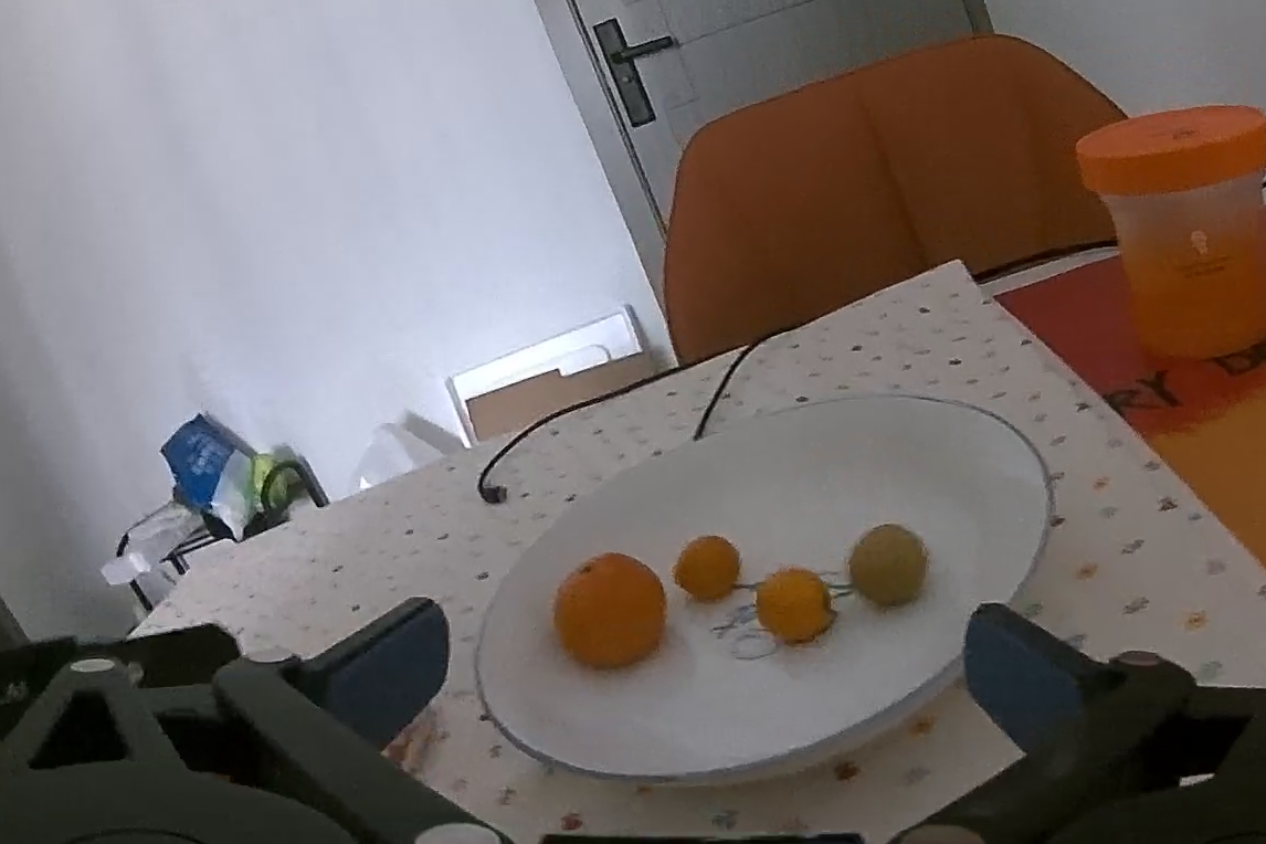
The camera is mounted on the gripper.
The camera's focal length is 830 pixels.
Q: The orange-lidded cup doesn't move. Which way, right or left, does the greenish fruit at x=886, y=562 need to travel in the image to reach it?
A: right
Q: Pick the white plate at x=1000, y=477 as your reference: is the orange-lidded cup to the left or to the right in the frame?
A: right
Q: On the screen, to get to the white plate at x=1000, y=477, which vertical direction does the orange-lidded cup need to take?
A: down
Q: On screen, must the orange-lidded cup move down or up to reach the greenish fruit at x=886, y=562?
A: down
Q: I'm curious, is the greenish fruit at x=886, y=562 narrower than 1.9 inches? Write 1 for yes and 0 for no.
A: 1
